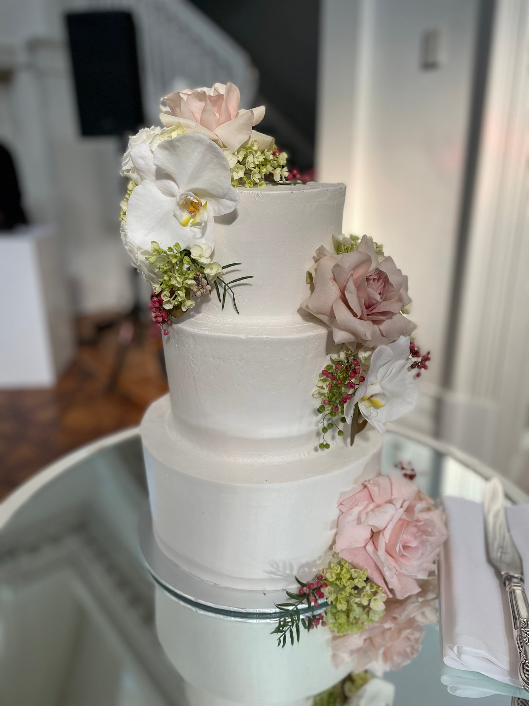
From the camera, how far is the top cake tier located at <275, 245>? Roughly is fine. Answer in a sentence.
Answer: The distance between the lens and the top cake tier located at <275, 245> is 27 inches.
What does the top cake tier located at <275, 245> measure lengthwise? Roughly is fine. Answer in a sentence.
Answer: The real-world length of the top cake tier located at <275, 245> comes to approximately 6 inches.
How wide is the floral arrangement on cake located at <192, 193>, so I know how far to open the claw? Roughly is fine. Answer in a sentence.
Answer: Edge to edge, the floral arrangement on cake located at <192, 193> spans 6 inches.
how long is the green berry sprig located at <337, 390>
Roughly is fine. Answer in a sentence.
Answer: The estimated length of the green berry sprig located at <337, 390> is 4 inches.
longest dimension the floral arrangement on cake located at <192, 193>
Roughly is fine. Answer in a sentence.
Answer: The object referred to as the floral arrangement on cake located at <192, 193> is roughly 9 inches long.
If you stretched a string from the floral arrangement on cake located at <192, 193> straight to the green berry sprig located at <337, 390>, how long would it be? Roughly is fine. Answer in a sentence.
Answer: The real-world distance between the floral arrangement on cake located at <192, 193> and the green berry sprig located at <337, 390> is approximately 9 inches.
